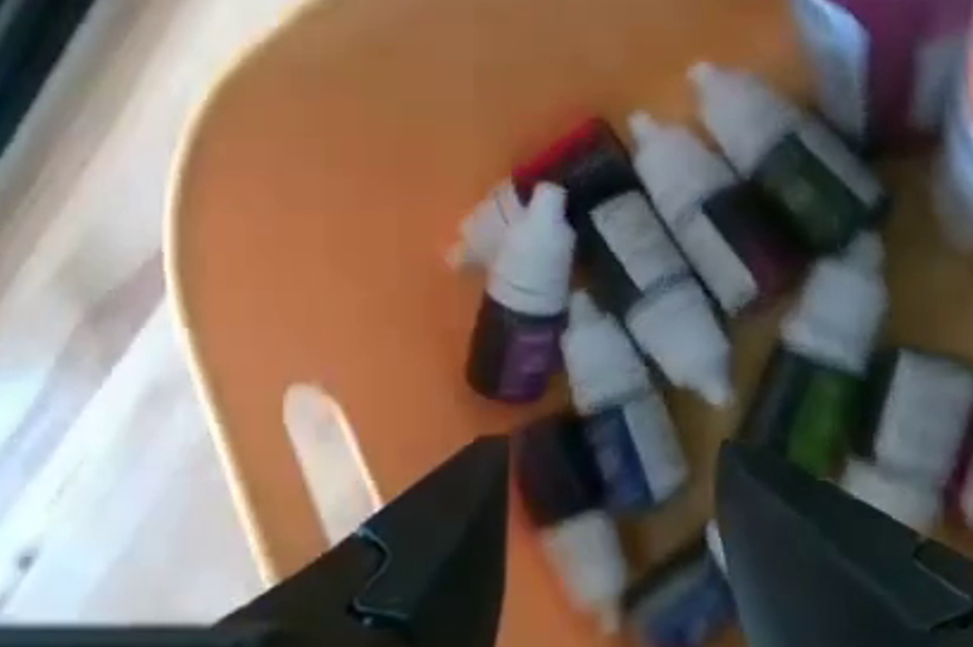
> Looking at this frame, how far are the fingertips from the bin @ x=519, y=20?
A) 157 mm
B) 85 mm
B) 85 mm
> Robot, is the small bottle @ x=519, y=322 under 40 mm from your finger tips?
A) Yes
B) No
B) No
